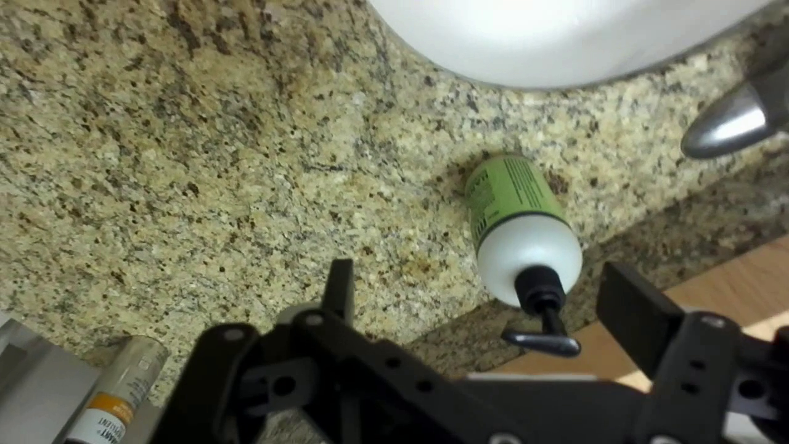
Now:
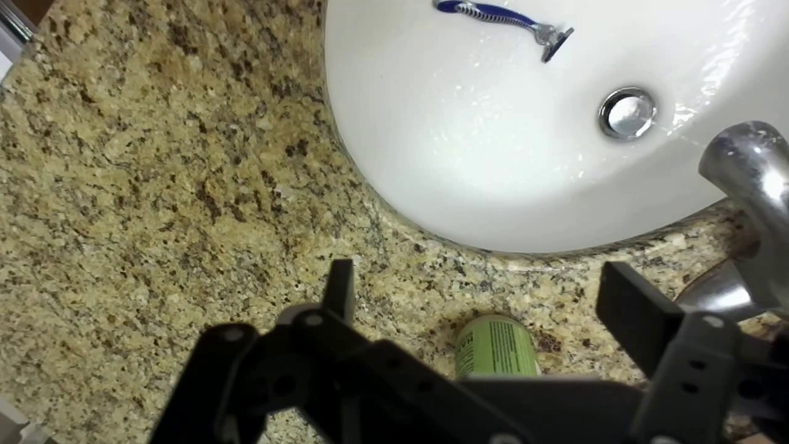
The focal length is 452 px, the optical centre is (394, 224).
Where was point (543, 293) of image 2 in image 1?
[557, 129]
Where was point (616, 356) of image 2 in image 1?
[621, 194]
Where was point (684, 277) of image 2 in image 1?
[699, 105]
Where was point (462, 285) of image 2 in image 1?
[474, 123]
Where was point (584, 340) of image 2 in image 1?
[591, 180]
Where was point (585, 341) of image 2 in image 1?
[593, 181]
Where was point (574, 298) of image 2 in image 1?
[588, 133]
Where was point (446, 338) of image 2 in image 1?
[453, 185]
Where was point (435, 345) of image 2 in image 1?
[441, 194]
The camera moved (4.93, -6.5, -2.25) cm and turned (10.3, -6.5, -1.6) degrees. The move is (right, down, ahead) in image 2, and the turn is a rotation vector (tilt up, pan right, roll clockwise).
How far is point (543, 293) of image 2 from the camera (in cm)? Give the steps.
Same point in image 1: (557, 129)
Lens distortion: small
Corrected for the turn = (557, 129) rotated by (-10.3, 6.5, 1.6) degrees = (615, 215)
Shift in y = 215 − 293 = -78 px
Pixels from centre = 215 − 224 = -9 px
Depth = (focal length × move down − pixels from centre × move ahead) ÷ shift = (452 × (-6.5) − (-9) × (-2.25)) ÷ (-78) = (-2938 − 20.25) ÷ (-78) = -2958.25 ÷ (-78) = 37.9 cm
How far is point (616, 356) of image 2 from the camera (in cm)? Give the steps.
Same point in image 1: (621, 194)
Lens distortion: small
Corrected for the turn = (621, 194) rotated by (-10.3, 6.5, 1.6) degrees = (691, 284)
Shift in x = 691 − 616 = 75 px
Pixels from centre = 691 − 394 = 297 px
Depth = (focal length × move right − pixels from centre × move ahead) ÷ shift = (452 × 4.93 − 297 × (-2.25)) ÷ 75 = (2228.36 − (-668.25)) ÷ 75 = 2896.61 ÷ 75 = 38.6 cm
